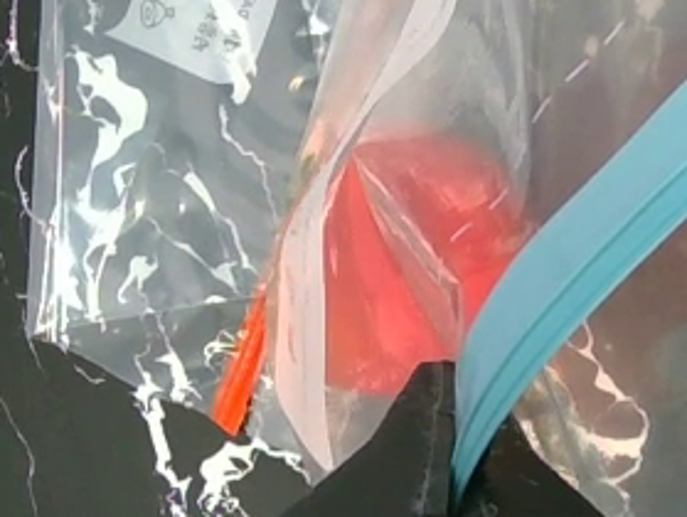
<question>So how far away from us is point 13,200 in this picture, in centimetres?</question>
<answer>The depth is 38.1 cm.</answer>
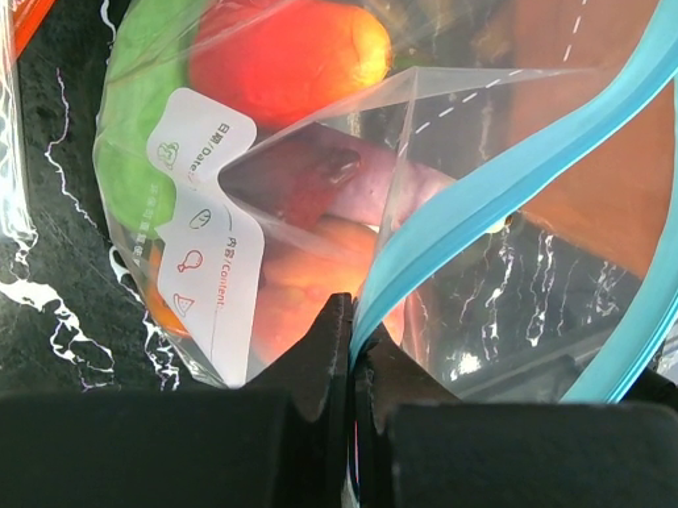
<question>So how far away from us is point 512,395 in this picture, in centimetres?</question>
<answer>The depth is 52.6 cm.</answer>
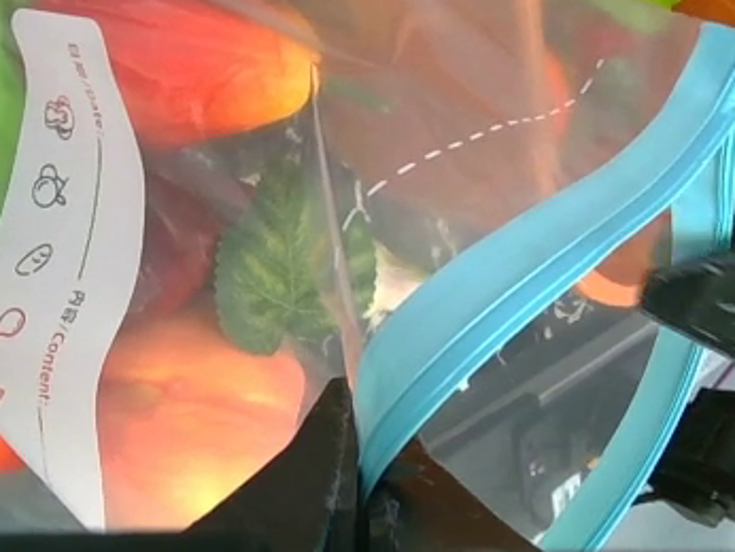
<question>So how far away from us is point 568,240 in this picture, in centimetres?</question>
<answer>The depth is 12.3 cm.</answer>
